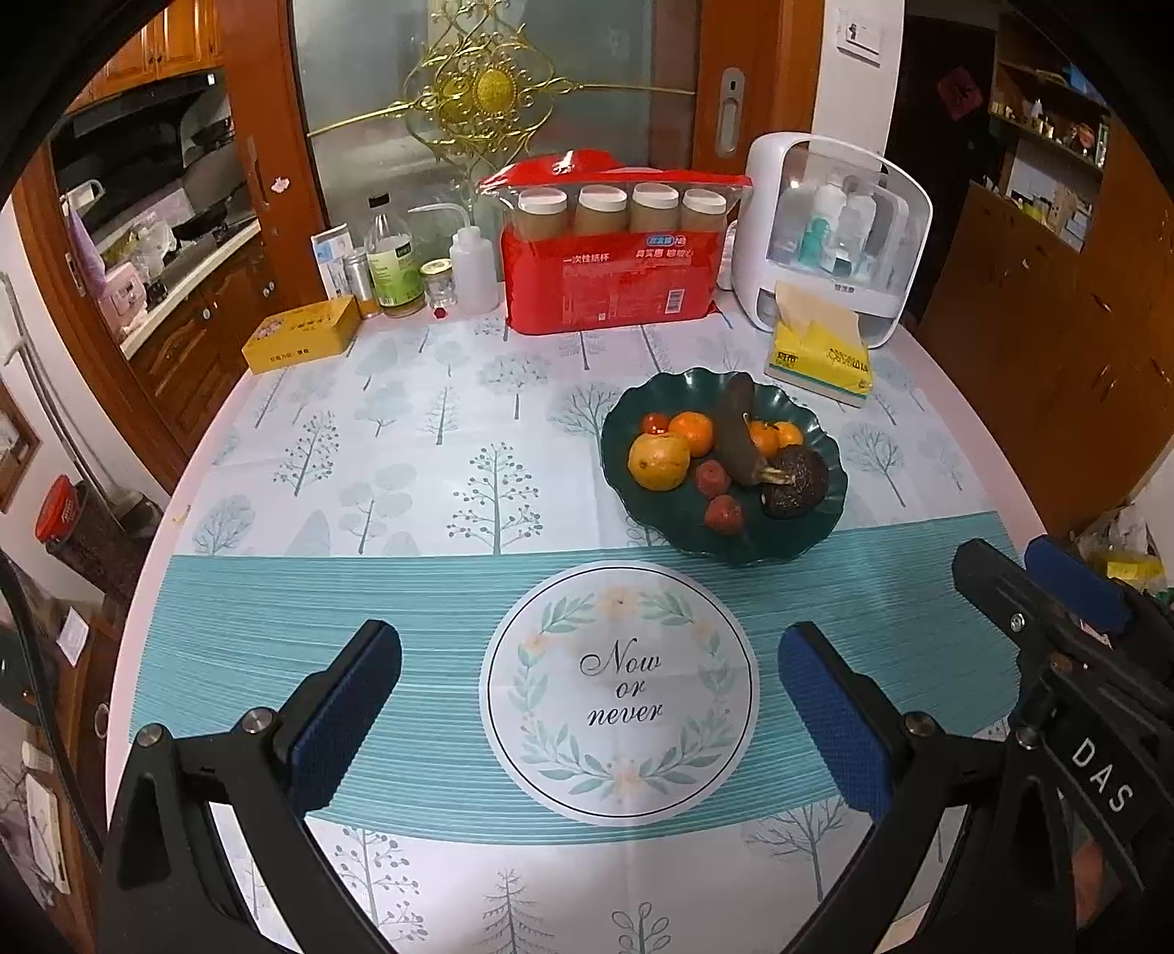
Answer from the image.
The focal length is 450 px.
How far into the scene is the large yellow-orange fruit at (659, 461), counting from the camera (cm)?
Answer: Depth: 36.9 centimetres.
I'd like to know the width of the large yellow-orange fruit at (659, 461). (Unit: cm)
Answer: About 5.2 centimetres.
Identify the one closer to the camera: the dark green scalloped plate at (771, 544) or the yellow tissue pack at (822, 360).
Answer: The dark green scalloped plate is closest.
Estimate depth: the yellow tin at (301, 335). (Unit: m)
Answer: I'd estimate 0.528 metres.
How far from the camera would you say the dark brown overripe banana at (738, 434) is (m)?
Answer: Roughly 0.369 metres from the viewpoint.
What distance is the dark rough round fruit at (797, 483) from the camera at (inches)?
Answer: Roughly 13.7 inches from the viewpoint.
